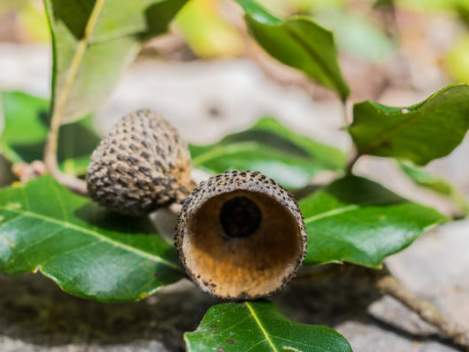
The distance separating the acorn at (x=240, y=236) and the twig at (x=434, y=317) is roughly 0.027 meters.
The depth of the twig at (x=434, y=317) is 0.094 meters.
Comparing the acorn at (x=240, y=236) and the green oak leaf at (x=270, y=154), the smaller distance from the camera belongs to the acorn.
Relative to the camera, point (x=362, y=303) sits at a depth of 0.102 meters.
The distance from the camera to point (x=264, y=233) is 0.086 meters.
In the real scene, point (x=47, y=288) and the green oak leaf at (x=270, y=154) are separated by 0.035 meters, point to point.
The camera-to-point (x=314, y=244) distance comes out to 0.087 meters.
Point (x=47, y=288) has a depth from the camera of 0.098 meters.
